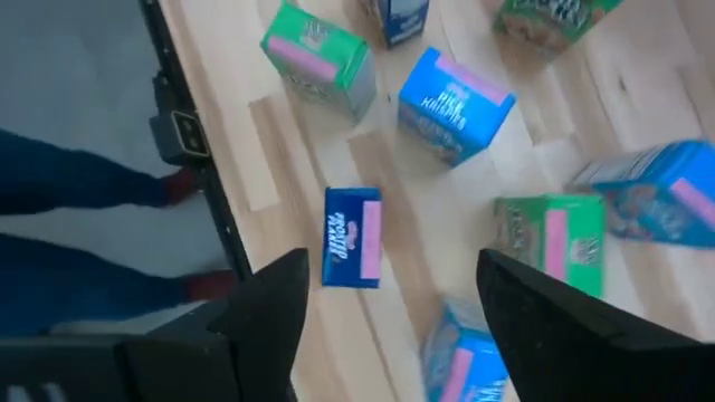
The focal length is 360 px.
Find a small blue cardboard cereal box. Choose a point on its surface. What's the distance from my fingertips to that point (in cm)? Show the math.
Where the fingertips would meet: pixel (395, 264), depth: about 10.9 cm
Small blue cardboard cereal box: pixel (455, 107), depth: about 25.3 cm
Ahead = object depth - fingertip depth = 25.3 - 10.9 = 14.4 cm
Right of the fingertips: about 5.6 cm
Down from the fingertips: about -8.5 cm
Total distance = sqrt(ahead^2 + right^2 + down^2) = sqrt(14.4^2 + 5.6^2 + (-8.5)^2) = 17.6 cm
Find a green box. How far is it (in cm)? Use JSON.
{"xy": [552, 223], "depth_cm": 24.3}
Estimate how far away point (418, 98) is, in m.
0.256
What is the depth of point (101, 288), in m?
0.707
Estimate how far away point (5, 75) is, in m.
1.282
